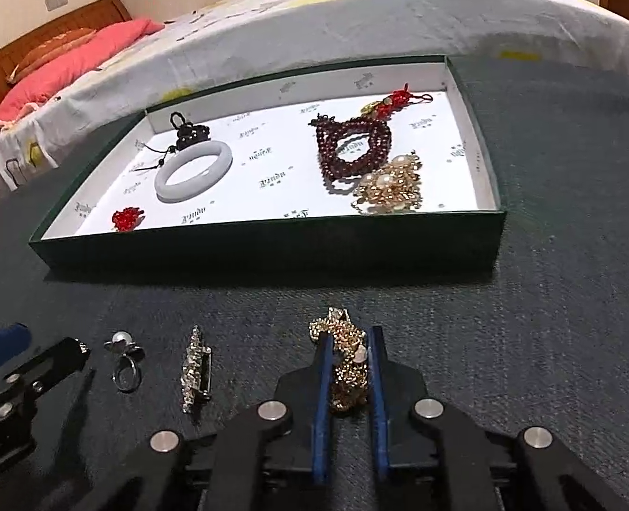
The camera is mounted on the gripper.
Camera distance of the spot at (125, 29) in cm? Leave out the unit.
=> 120.9
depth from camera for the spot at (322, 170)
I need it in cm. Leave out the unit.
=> 22.6
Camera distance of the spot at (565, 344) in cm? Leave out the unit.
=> 11.4
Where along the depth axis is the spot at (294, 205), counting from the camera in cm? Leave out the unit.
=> 21.1
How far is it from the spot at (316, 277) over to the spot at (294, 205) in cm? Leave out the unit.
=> 5.9
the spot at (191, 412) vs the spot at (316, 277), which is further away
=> spot at (316, 277)
